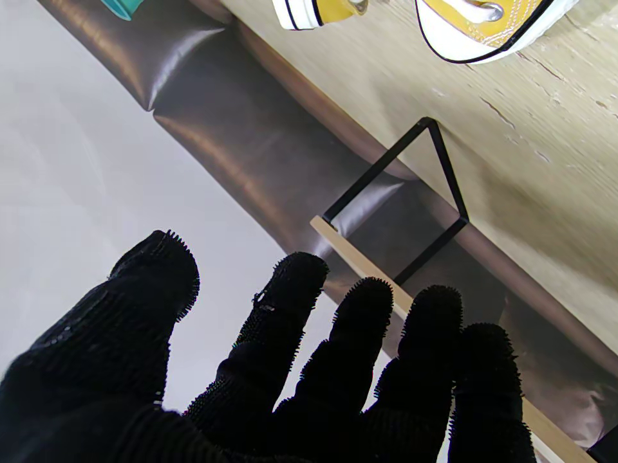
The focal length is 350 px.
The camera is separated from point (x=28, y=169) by 601 millimetres.
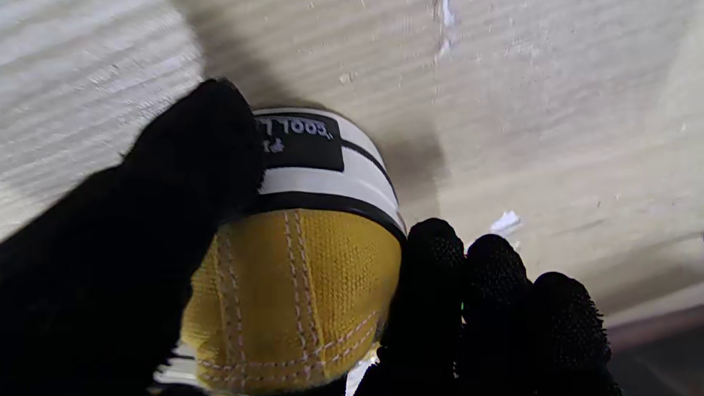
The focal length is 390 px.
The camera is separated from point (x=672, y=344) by 463 millimetres.
